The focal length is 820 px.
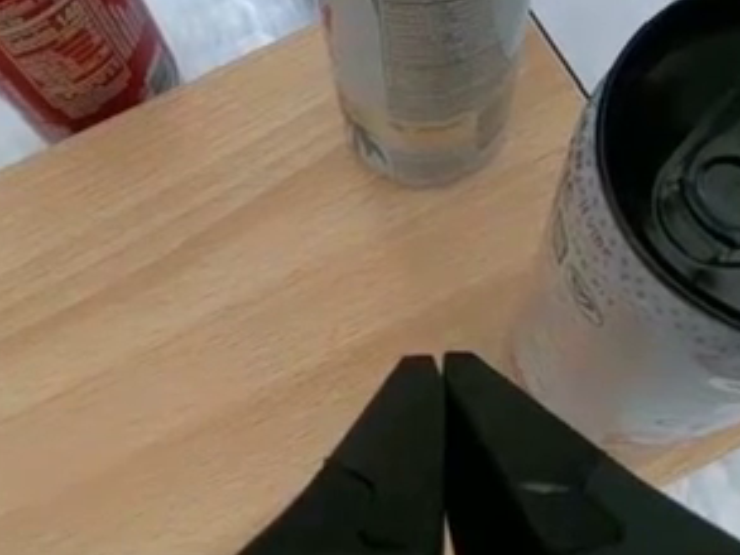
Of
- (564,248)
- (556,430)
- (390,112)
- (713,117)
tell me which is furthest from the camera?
(390,112)

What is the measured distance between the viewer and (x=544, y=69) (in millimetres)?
287

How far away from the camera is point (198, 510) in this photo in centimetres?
25.3

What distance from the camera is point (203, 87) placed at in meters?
0.294

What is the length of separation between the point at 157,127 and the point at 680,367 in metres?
0.216

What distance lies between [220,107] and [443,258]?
9.7cm

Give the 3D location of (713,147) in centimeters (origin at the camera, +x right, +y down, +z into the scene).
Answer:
(4.8, -1.8, 11.5)

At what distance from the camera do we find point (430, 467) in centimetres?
7.2

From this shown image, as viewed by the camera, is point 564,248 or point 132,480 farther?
point 132,480

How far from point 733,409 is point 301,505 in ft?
0.333

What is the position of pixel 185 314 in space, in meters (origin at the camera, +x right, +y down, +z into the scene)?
(-0.061, 0.012, 0.271)

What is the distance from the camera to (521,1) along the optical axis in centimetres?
21.2

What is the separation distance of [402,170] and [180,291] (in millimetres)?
84

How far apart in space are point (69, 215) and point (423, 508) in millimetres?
248

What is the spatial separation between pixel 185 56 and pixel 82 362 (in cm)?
15.4

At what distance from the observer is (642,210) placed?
0.115 meters

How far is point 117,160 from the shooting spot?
0.289 m

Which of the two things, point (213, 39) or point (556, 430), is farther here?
point (213, 39)

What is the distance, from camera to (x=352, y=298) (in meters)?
0.269

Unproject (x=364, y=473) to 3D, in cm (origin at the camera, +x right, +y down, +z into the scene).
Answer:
(0.0, 1.7, 7.1)

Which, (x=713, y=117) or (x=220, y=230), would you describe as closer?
(x=713, y=117)

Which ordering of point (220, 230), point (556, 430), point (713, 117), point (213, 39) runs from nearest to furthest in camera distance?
1. point (556, 430)
2. point (713, 117)
3. point (220, 230)
4. point (213, 39)

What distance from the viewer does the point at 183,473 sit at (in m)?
0.257
